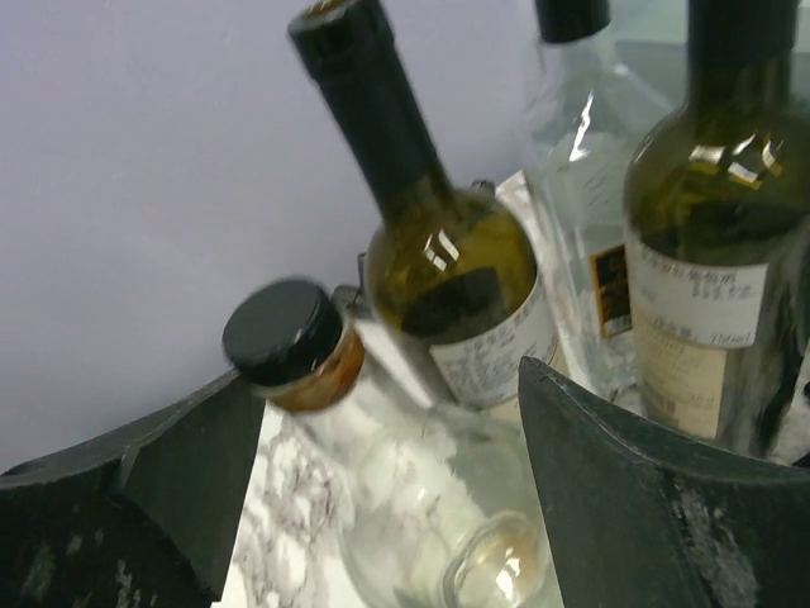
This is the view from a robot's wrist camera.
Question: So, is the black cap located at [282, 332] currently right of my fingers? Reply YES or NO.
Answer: NO

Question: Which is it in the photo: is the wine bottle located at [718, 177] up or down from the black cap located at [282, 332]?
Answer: up

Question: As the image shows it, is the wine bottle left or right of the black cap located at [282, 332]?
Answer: right

